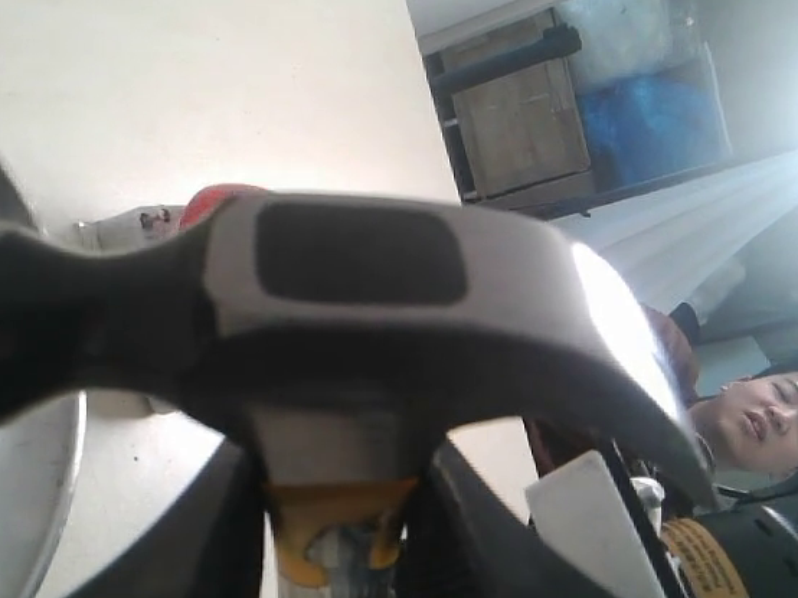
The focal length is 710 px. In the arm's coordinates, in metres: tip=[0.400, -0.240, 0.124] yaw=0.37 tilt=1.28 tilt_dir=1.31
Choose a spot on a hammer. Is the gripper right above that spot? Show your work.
Hammer: at (350, 313)
Spot straight below the gripper: left of the image
Offset right in the image ≈ -0.058 m, after correcting for the viewing angle (in raw pixels, the point is right of the landing spot)
Offset up in the image ≈ -0.002 m
Image right, in the arm's axes = (cos(yaw), sin(yaw)) = (cos(0.37), sin(0.37)) = (0.932, 0.362)
Image up, in the arm's axes = (-sin(yaw), cos(yaw)) = (-0.362, 0.932)
Move = offset right · image right + offset up · image up = -0.058 · (0.932, 0.362) + (-0.002) · (-0.362, 0.932) = (-0.053, -0.023) m
Goal = tip + move = (0.400, -0.240) + (-0.053, -0.023) = (0.347, -0.263) m
Distance to move = √((-0.053)² + (-0.023)²) = 0.058 m
Lined up (within 0.02 m)? 0.058 ≥ 0.02, so no
